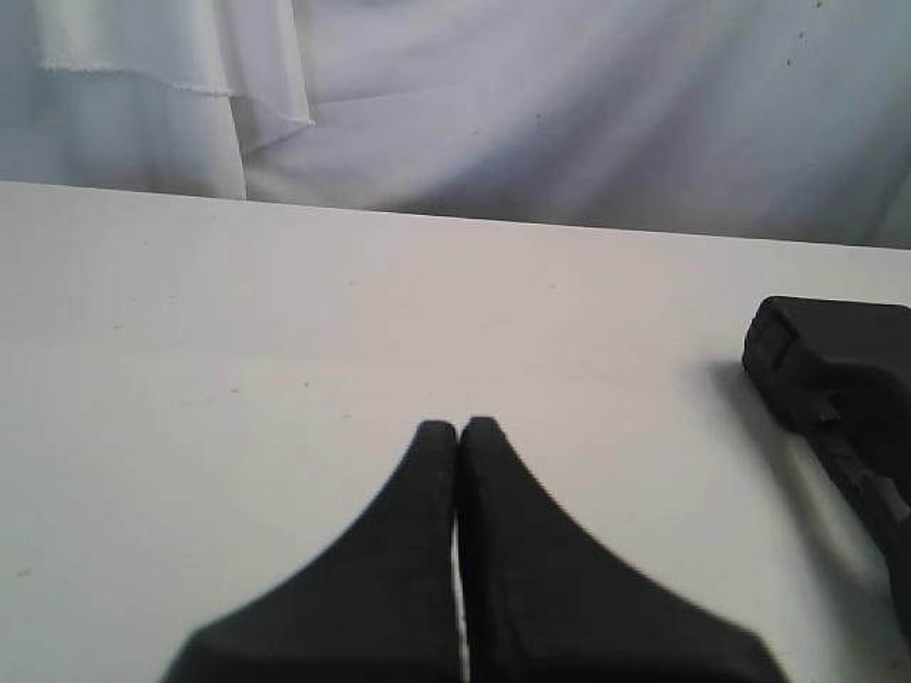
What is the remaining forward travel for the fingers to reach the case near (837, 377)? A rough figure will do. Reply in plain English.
About 27 centimeters.

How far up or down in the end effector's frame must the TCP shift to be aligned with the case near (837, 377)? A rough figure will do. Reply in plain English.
Go 11 centimeters down.

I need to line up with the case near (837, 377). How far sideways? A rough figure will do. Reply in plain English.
Should be 22 centimeters to the right.

